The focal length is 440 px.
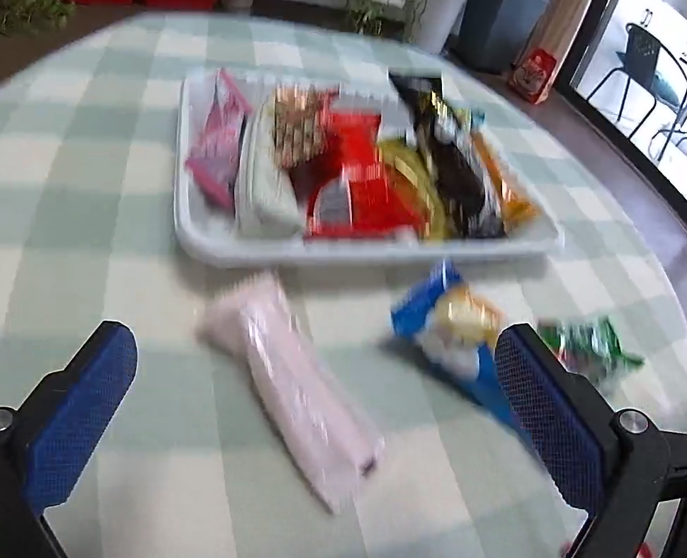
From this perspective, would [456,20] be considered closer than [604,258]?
No

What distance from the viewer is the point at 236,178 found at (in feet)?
0.80

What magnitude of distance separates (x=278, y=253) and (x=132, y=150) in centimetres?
15.2

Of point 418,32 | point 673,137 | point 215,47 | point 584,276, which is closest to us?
point 584,276

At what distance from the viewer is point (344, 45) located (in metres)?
0.50

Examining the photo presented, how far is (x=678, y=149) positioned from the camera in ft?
7.71

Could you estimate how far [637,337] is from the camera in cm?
30.8

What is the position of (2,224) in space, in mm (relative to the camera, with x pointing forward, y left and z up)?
(201, 202, 23)

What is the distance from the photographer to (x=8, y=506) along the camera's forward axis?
4.6 centimetres

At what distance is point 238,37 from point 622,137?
2.48 m

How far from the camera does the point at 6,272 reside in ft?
0.61

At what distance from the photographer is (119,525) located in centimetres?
14.0

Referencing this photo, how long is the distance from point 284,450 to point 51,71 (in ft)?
1.23

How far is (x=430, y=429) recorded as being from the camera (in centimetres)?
21.3

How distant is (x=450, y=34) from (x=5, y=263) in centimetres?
247.8

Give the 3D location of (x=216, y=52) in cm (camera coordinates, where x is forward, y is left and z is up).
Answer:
(40.3, 13.4, 23.7)

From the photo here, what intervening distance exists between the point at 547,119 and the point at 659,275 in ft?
6.35

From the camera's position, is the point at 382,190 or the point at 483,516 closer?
the point at 483,516

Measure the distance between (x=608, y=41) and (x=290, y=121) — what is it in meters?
2.96

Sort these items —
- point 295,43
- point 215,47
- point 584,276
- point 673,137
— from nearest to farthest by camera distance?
point 584,276, point 215,47, point 295,43, point 673,137

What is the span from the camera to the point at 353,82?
1.460ft

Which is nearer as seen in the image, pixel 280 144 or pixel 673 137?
pixel 280 144

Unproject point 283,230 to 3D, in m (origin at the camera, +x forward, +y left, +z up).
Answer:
(0.228, 0.032, 0.025)
